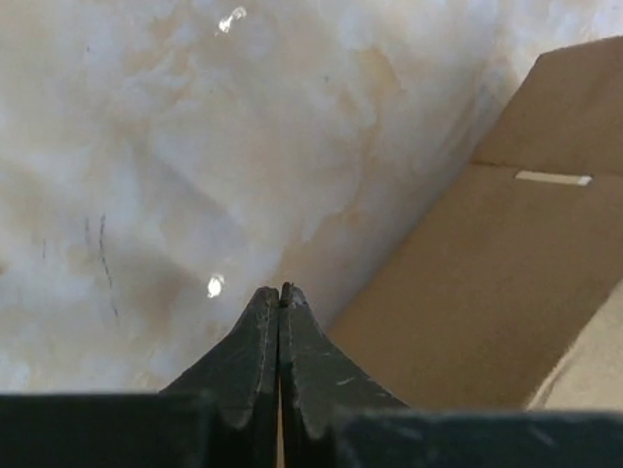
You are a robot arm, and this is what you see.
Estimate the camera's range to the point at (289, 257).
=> I'd say 198 mm.
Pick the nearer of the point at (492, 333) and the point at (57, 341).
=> Closer: the point at (492, 333)
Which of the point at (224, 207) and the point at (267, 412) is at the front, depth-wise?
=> Closer: the point at (267, 412)
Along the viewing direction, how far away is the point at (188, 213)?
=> Its depth is about 182 mm.
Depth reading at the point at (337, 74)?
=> Estimated at 193 mm.
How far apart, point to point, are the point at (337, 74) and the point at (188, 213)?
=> Approximately 71 mm.
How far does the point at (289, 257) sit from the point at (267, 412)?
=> They're about 126 mm apart.
